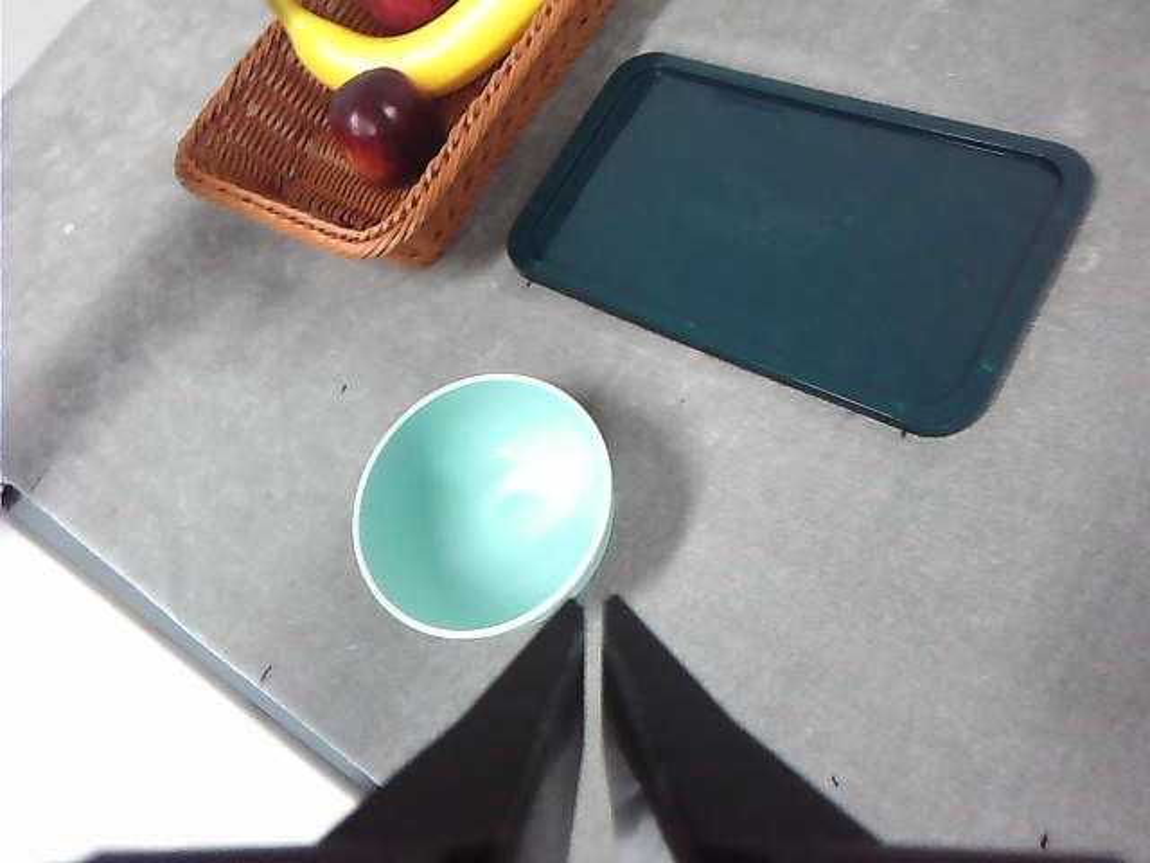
Operator: After a vertical flip of this frame, where would the basket at x=261, y=153 appear: left or right?
Robot: left
Operator: Measuring sideways from the dark teal tray at x=856, y=250, which edge of the frame, right or left, could a ruler reach only in the longest distance?
Robot: left
